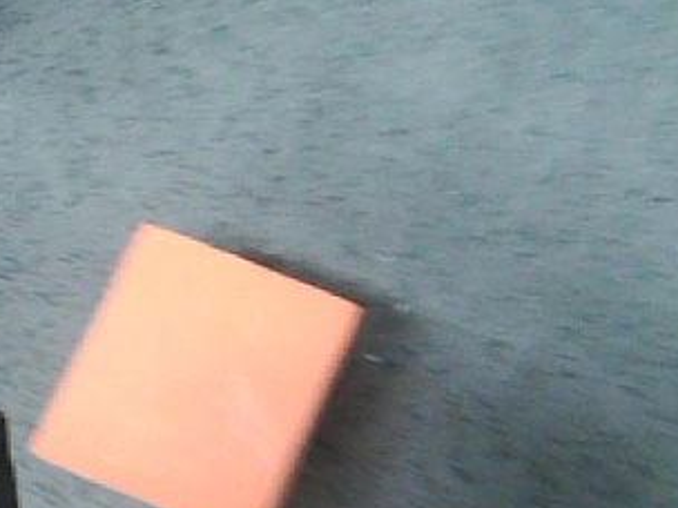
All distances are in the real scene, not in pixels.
The point at (132, 85) and the point at (45, 72) sit about 27 mm from each other.
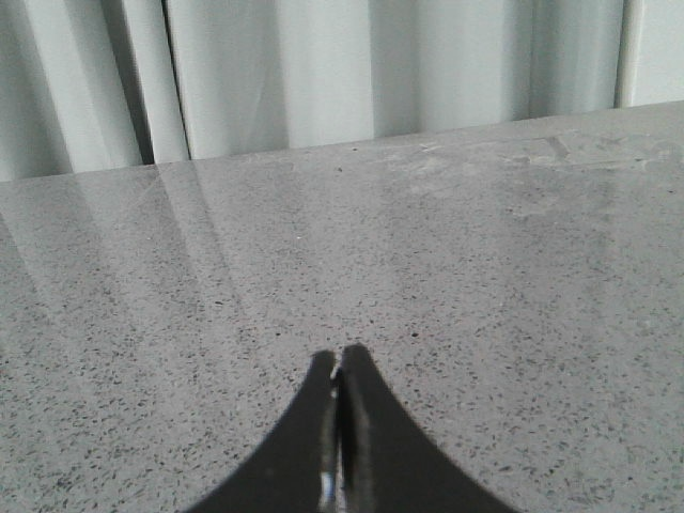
The point at (495, 418) and the point at (279, 207) sit about 297 mm from each other.
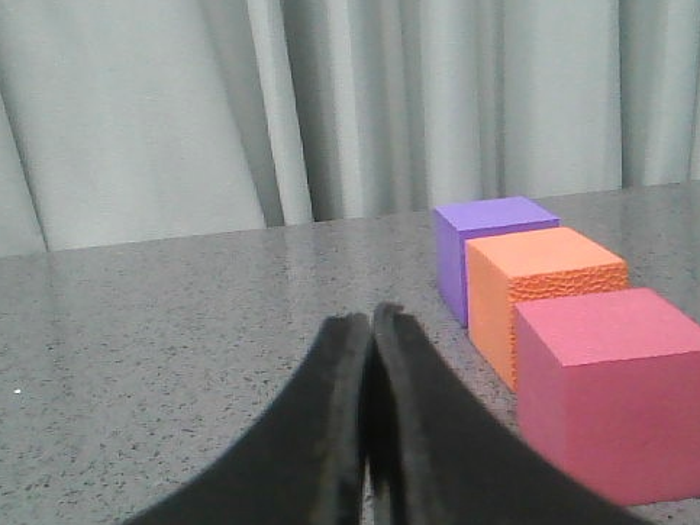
The point at (571, 157) and the point at (165, 195) sit about 392 mm from each other.
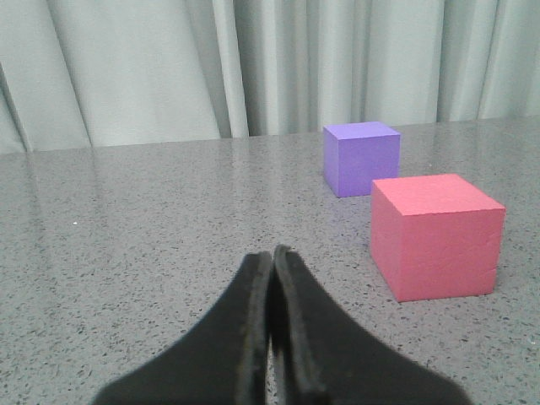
The point at (457, 260) and the point at (213, 138) sit about 475 mm from each other.
